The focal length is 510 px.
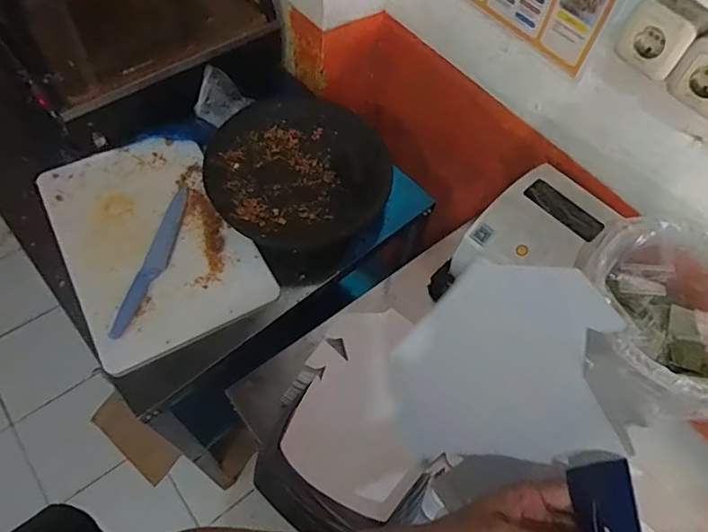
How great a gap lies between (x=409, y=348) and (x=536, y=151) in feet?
1.841

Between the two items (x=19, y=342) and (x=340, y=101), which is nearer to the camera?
(x=340, y=101)

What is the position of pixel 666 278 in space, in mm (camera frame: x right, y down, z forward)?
(481, 19, 783)

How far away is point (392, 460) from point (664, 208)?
56.0cm

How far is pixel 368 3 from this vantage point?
1.001 meters

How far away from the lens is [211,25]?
40.61 inches

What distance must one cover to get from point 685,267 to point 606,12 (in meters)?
0.387

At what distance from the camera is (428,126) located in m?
1.180

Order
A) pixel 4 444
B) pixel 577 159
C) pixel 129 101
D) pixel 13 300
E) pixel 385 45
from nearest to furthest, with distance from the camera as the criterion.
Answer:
pixel 577 159
pixel 129 101
pixel 385 45
pixel 4 444
pixel 13 300

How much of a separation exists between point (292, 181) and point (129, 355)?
412 mm

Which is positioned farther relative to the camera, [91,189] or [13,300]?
[13,300]

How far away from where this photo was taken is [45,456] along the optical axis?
57.18 inches

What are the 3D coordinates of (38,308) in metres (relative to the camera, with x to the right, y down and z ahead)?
(-1.000, 0.135, 1.610)

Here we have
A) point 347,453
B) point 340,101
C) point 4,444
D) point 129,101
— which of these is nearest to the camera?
point 347,453

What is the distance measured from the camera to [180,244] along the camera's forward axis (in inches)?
35.43

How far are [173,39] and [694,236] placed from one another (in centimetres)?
97.2

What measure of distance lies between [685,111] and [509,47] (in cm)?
29.7

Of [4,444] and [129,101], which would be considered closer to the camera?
[129,101]

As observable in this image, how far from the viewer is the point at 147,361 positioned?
0.796m

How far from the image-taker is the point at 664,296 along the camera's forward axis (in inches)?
31.08

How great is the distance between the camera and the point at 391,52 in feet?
3.625

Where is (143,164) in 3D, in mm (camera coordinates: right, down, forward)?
(-408, -196, 984)

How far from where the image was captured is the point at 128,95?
96.2 centimetres
